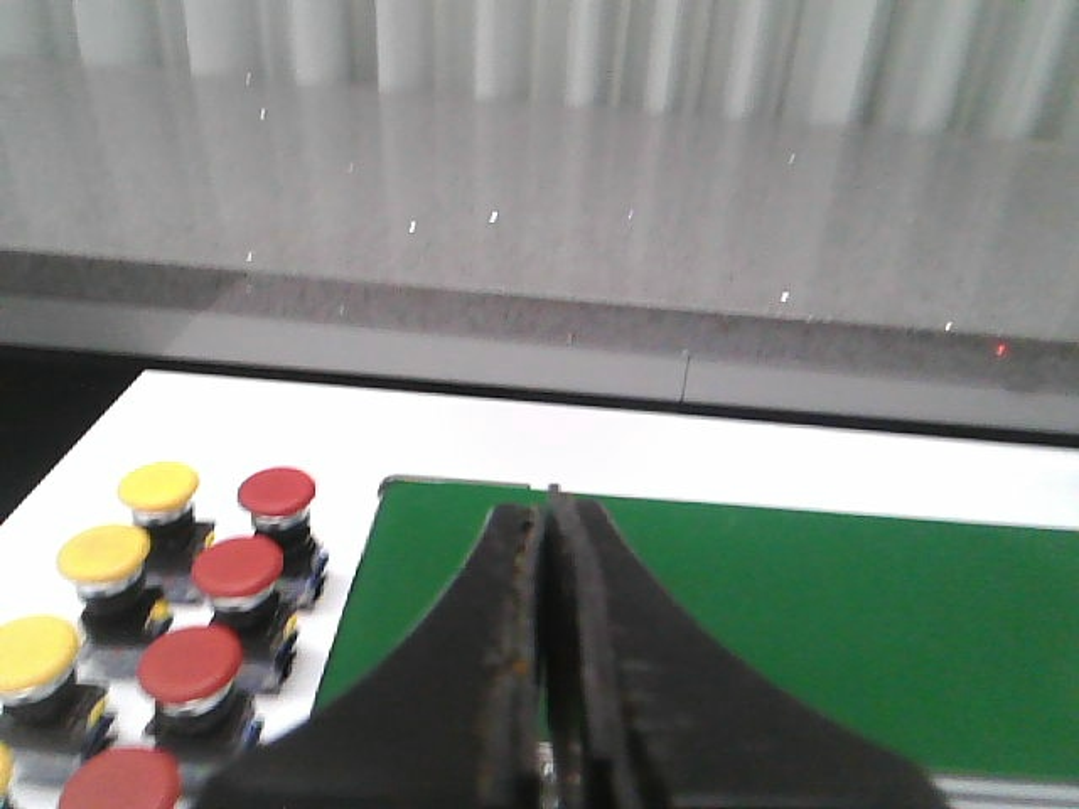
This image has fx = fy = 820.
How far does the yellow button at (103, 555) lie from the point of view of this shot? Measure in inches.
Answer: about 14.6 inches
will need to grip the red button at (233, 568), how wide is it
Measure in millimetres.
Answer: about 39 millimetres
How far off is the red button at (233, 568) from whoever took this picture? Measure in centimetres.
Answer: about 36.9 centimetres
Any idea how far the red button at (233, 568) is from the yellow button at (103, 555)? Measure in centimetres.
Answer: about 5.9 centimetres
